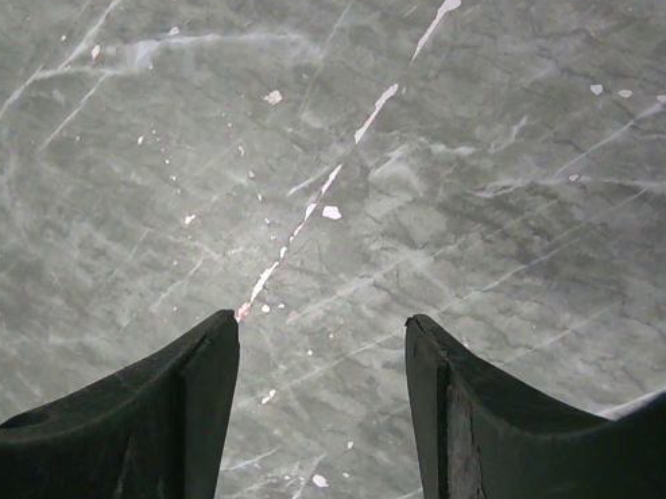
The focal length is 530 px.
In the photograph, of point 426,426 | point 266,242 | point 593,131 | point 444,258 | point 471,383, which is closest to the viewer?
point 471,383

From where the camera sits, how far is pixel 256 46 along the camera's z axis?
24.4cm

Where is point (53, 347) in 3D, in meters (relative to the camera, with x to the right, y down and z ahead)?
(-0.164, 0.057, 0.311)

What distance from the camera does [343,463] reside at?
0.27m

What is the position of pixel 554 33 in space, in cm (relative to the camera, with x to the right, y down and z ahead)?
(8.8, -8.6, 20.9)

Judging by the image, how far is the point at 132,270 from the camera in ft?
0.94

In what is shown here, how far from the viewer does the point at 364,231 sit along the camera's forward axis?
246 millimetres

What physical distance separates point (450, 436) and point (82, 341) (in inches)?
10.40

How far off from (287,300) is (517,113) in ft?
0.44

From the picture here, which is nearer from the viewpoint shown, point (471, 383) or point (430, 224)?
point (471, 383)

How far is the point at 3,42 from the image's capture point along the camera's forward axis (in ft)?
0.92

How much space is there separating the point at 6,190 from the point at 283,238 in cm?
16.8

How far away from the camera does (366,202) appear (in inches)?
9.57

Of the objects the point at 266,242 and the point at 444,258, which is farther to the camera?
the point at 266,242

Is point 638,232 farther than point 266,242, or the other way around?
point 266,242

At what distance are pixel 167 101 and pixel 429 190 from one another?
0.441 feet

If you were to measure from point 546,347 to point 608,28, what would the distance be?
0.436ft

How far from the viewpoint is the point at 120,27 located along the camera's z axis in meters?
0.26

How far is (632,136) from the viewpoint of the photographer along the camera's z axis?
8.20 inches

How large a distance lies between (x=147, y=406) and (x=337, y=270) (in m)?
0.17

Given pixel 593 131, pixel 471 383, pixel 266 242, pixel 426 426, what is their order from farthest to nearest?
1. pixel 266 242
2. pixel 593 131
3. pixel 426 426
4. pixel 471 383

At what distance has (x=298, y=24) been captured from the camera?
0.777ft

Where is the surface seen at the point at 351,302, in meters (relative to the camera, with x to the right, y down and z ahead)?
(0.009, 0.026, 0.254)
